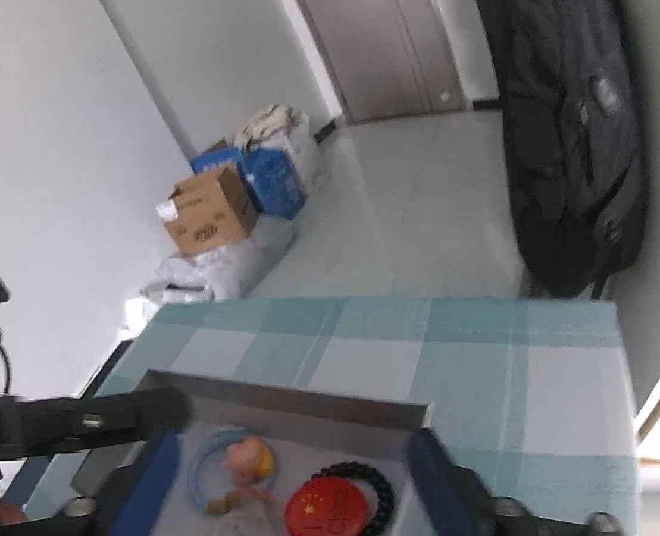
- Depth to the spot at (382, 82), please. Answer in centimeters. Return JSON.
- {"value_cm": 223.3}
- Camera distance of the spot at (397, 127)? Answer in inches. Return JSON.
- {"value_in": 84.7}
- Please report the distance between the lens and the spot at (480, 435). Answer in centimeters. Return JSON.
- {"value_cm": 17.4}
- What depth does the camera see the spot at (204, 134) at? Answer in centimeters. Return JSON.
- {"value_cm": 144.6}
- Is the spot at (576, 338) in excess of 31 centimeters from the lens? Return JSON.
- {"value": false}
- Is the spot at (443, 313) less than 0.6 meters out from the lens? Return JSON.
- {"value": true}
